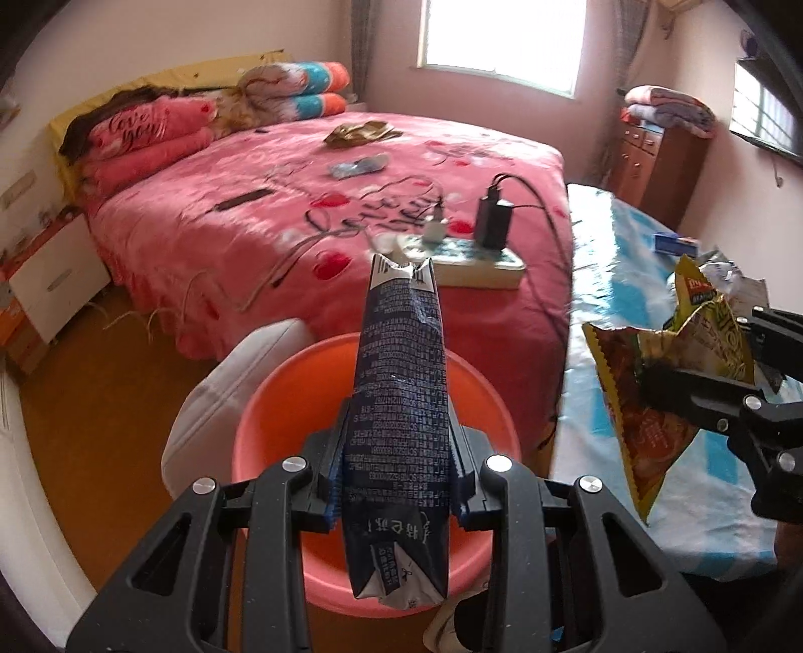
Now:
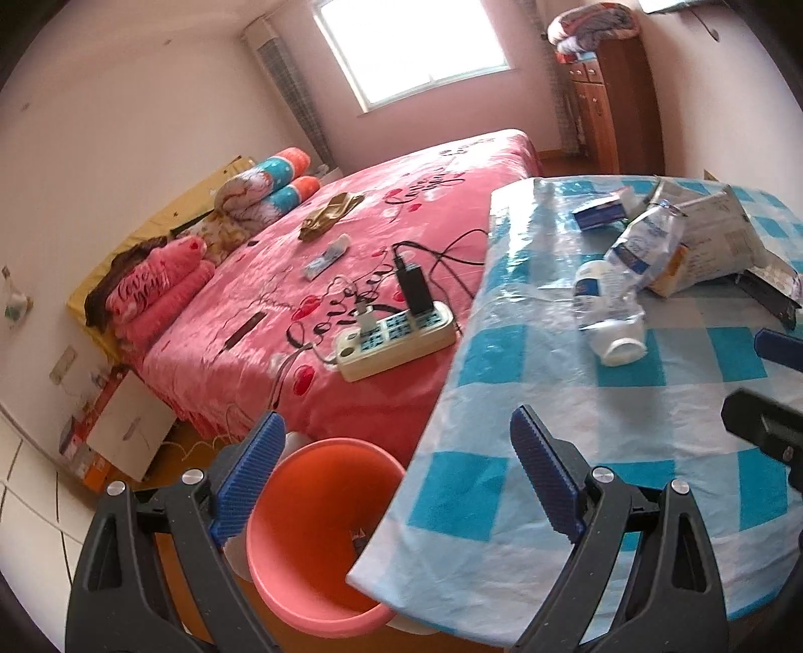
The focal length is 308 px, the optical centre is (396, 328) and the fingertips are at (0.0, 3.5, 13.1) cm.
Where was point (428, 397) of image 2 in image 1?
[496, 329]
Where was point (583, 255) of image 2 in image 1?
[660, 267]
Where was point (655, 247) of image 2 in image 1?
[720, 287]
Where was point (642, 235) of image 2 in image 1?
[712, 275]
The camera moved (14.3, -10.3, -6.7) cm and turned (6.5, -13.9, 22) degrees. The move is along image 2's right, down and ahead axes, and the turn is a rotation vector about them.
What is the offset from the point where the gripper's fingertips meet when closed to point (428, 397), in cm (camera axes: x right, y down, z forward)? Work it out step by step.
In image 1: (496, 329)
Lens distortion: small
Without the rotation = (496, 329) rotated by (-6.5, 13.9, -22) degrees = (585, 308)
Disparity in x = 585 - 428 = 157 px
Pixels from centre = 585 - 396 = 189 px
Depth = (focal length * move right - pixels from centre * move ahead) / disparity = (308 * 14.3 - 189 * (-6.7)) / 157 = (4404.4 - (-1266.3)) / 157 = 5670.7 / 157 = 36.1 cm
Right of the camera: about 3.8 cm
Down from the camera: about 8.3 cm
From the fingertips = (right, down, depth) - fingertips = (3.8, 8.3, 36.1) - (0.0, 3.5, 13.1) = (3.8, 4.8, 23.0) cm
Between the fingers? no
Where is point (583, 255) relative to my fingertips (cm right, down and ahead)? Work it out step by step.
In image 1: (660, 267)
Lens distortion: too large to triangulate
Depth by eye: about 27.4 cm
Right of the camera: about 19.7 cm
Down from the camera: about -7.7 cm
From the fingertips = (right, down, depth) - fingertips = (19.7, -7.7, 27.4) - (0.0, 3.5, 13.1) = (19.7, -11.2, 14.3) cm
Between the fingers? no
